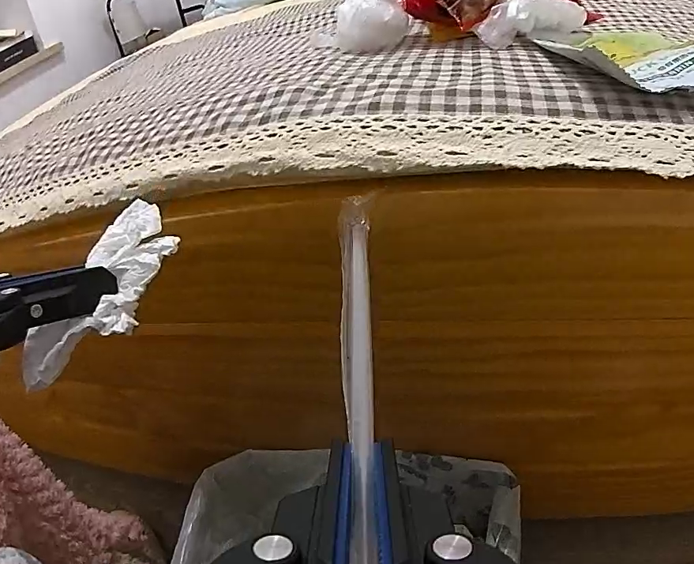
Q: Depth estimate for the surface at (668, 309), please. I need it in inches.
A: 8.8 inches.
Q: If you measured from the camera, how much farther would the surface at (273, 445) be than the surface at (91, 145)? I need it in inches.
A: 3.2 inches.
Q: How far does the camera sit from the surface at (378, 240)? I need it in inches.
A: 9.6 inches.
Q: Is the surface at (536, 127) nearer the camera than the surface at (499, 517), or is it the reverse?
A: The surface at (536, 127).
Q: what is distance between the surface at (499, 517) and the surface at (91, 145)
I need it in inches.
A: 16.2 inches.
